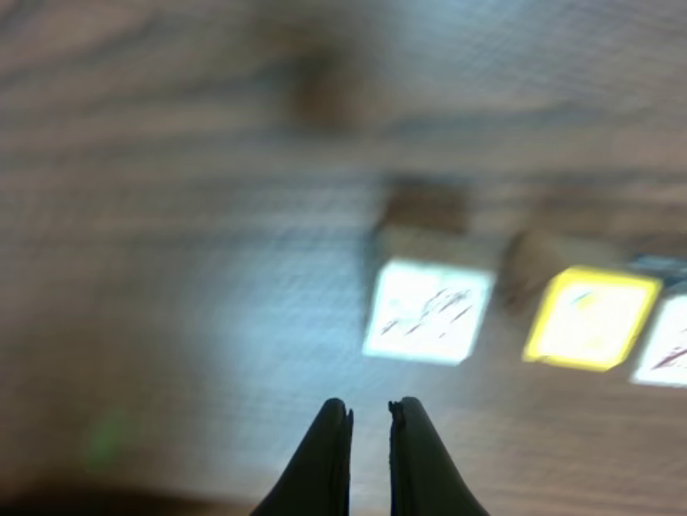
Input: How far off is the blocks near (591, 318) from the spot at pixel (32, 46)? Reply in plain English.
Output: My estimate is 17.3cm.
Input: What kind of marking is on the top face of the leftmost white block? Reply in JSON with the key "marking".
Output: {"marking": "dark scribbled lines"}
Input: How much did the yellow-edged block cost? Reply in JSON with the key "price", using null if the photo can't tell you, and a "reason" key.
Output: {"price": null, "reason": "The photo doesn't show what it cost."}
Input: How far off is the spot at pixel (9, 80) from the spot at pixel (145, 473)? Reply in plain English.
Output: Straight line: 15.3cm.
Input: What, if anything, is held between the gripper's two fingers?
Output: Nothing
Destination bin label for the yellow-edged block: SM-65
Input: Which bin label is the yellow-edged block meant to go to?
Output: The yellow-edged block should go to the bin labelled SM-65.
